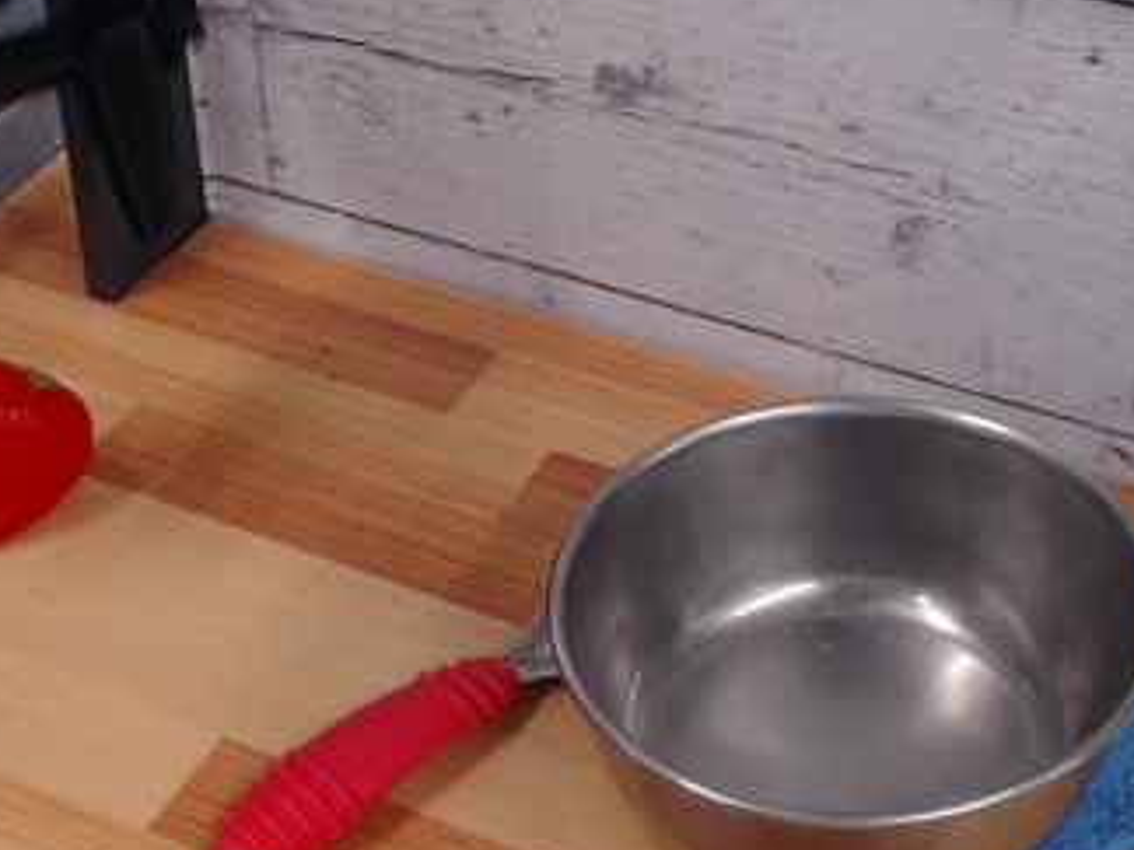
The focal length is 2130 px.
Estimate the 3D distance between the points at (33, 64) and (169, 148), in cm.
3.2
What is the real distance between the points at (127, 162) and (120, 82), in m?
0.018
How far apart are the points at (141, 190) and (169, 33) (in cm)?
3.3
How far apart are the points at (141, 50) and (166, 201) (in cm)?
3.5
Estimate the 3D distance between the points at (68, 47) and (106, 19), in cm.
1.1
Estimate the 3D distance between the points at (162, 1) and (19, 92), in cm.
3.5
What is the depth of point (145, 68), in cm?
43.6
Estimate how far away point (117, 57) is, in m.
0.432
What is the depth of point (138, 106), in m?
0.440
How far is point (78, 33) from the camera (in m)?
0.438
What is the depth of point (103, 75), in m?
0.434
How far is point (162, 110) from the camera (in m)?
0.443
